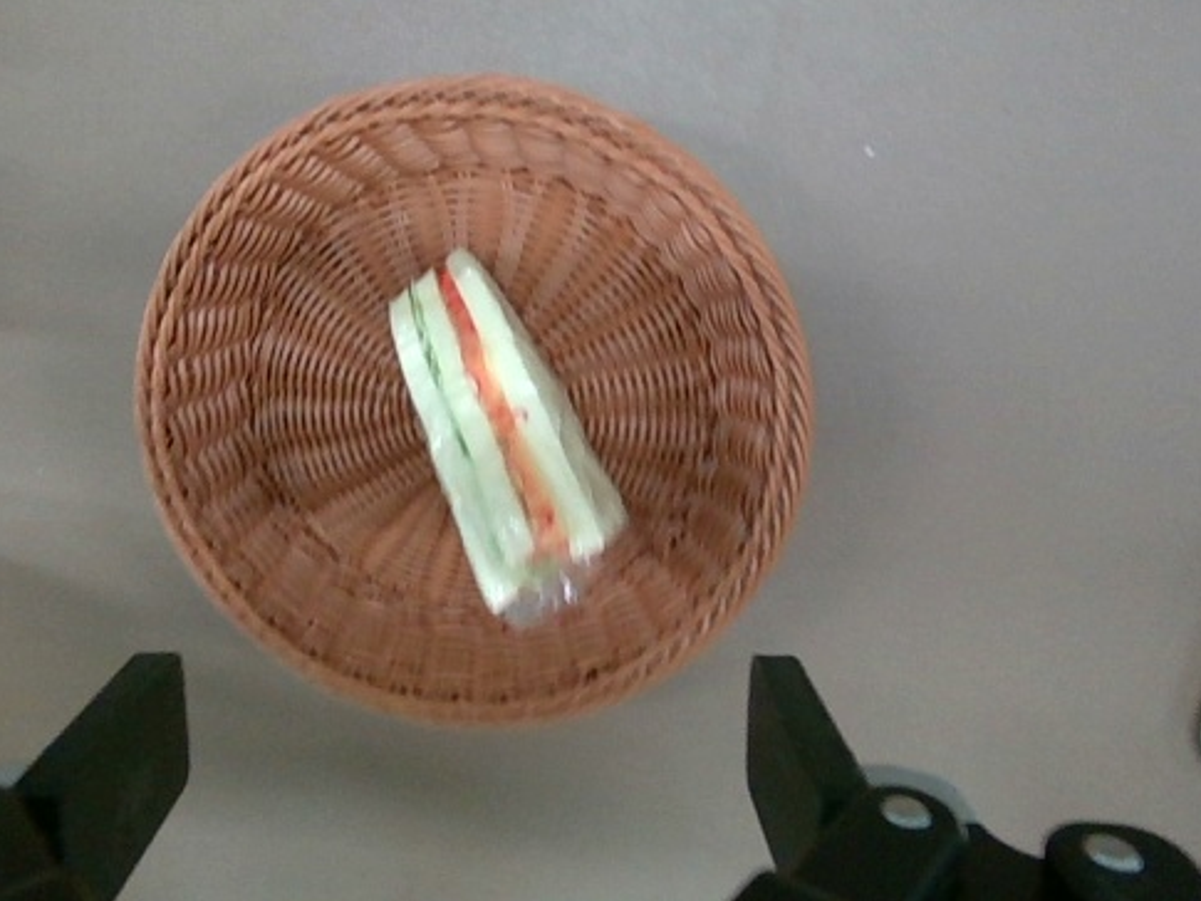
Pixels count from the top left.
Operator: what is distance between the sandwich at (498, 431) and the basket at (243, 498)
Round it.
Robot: It comes to 16 centimeters.
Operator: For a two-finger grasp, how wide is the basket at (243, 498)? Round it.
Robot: Close to 29 centimeters.
